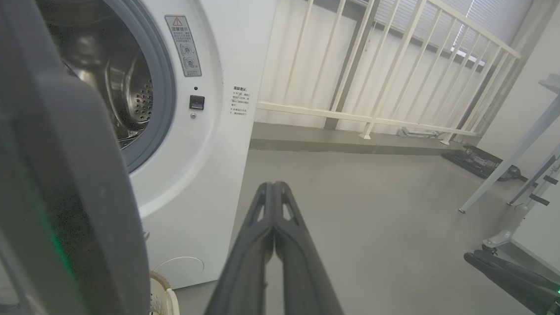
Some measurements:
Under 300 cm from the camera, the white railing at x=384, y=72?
Yes.
